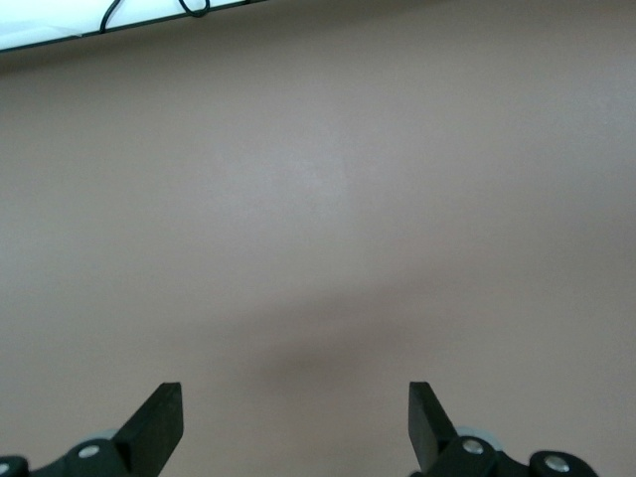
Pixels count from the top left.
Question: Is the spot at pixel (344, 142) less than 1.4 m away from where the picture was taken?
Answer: Yes.

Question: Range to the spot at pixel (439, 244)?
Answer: Around 58 cm.

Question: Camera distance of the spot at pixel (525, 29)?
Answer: Around 57 cm.

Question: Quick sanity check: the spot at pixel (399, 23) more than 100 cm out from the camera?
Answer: No.

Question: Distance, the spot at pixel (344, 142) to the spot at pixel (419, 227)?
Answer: Somewhere around 17 cm.

